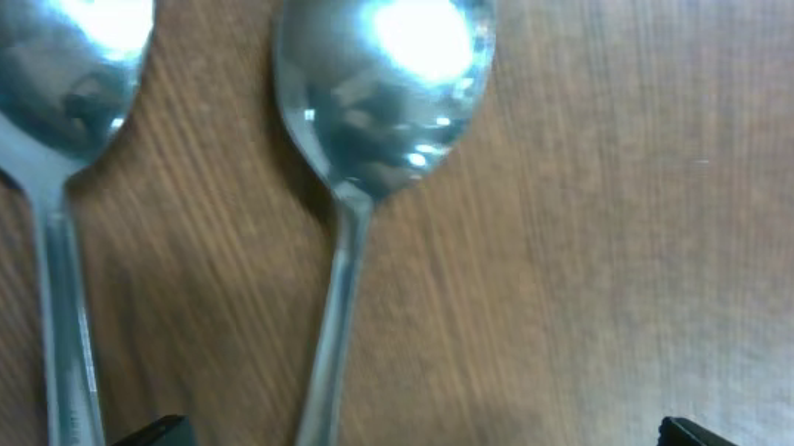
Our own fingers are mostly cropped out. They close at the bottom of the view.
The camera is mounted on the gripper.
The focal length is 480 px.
The along-axis distance from the fingertips to the spoon at (49,53) works out to 2.6 cm.
To line the gripper up with the spoon at (49,53), it should move 7.1 cm to the left and 7.0 cm up.
The left-right offset of the shiny metal handle at (76,427) with respect to the end effector is 9.6 cm to the left.
Moving straight along its axis, the tool tip reaches the level of the shiny metal handle at (76,427) after 2.9 cm.
